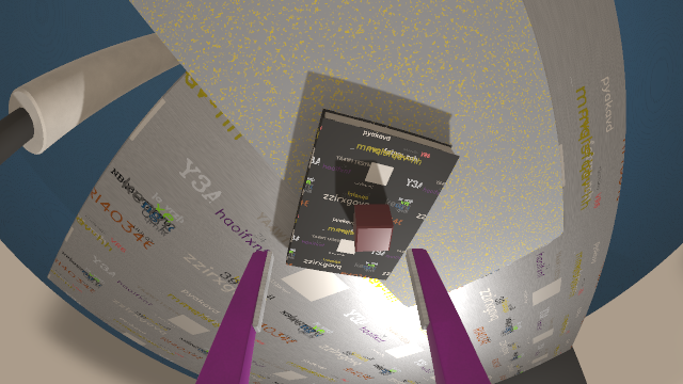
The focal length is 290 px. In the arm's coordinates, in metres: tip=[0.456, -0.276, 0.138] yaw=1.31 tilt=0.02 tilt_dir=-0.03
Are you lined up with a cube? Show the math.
Cube: at (372, 227)
Where the gripper would land: (337, 141)
Offset right in the picture ≈ 0.028 m
Offset up in the picture ≈ -0.064 m
Picture right, in the arm's axes = (cos(yaw), sin(yaw)) = (cos(1.31), sin(1.31)) = (0.258, 0.966)
Picture up, in the arm's axes = (-sin(yaw), cos(yaw)) = (-0.966, 0.258)
Move = offset right × picture right + offset up × picture up = 0.028 × (0.258, 0.966) + (-0.064) × (-0.966, 0.258) = (0.069, 0.011) m
Goal = tip + move = (0.456, -0.276) + (0.069, 0.011) = (0.525, -0.265) m
Distance to move = √(0.069² + 0.011²) = 0.070 m
Lined up (within 0.02 m)? 0.070 ≥ 0.02, so no
